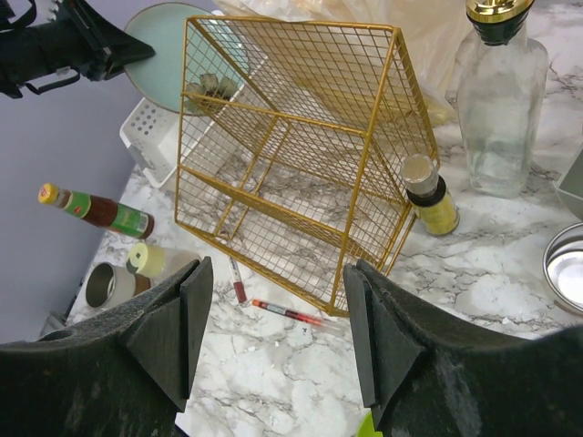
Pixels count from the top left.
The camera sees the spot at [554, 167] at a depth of 39 cm.
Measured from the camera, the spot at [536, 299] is 36 cm away.
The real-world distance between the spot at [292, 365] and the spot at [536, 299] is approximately 29 cm.
